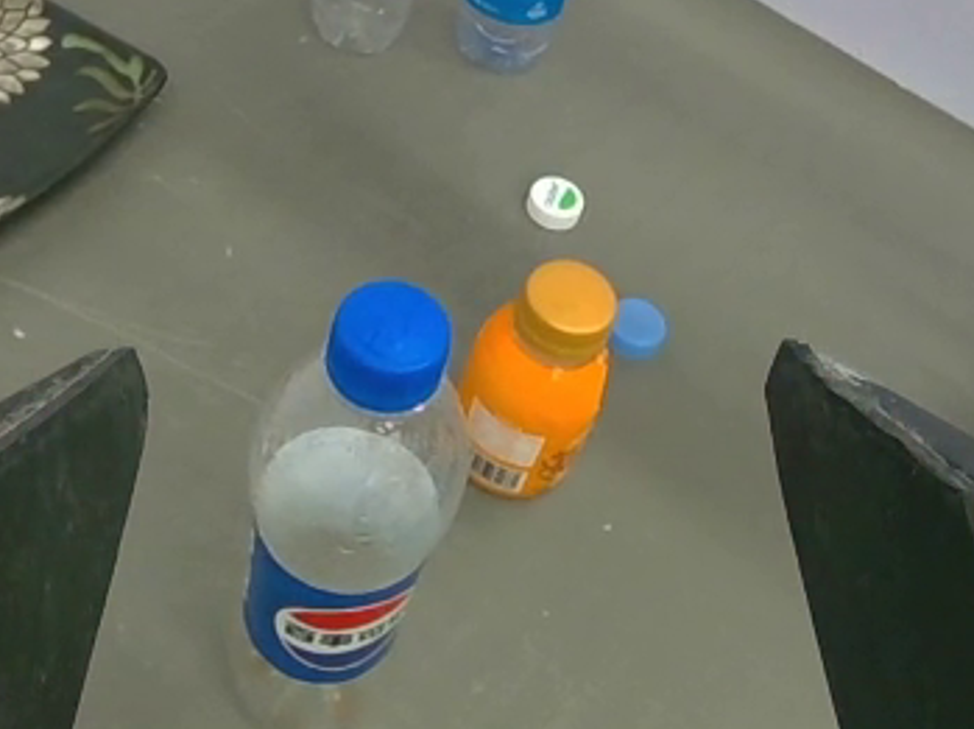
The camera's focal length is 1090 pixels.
Operator: Reading the photo as a north-up map, which of the blue cap at (389, 344) or the white cap at (556, 202) would you reach first when walking in from its northern edge?
Robot: The white cap.
Operator: After turning this image a quarter turn clockwise, is the blue cap at (389, 344) below or above the white cap at (556, 202)?
Robot: Above.
Operator: In a mirror-image copy of the picture, is the white cap at (556, 202) farther right than the blue cap at (389, 344)?
Robot: No.
Operator: Assuming identical actual sizes, which would cover more pixels: the blue cap at (389, 344) or the white cap at (556, 202)?
Robot: The blue cap.
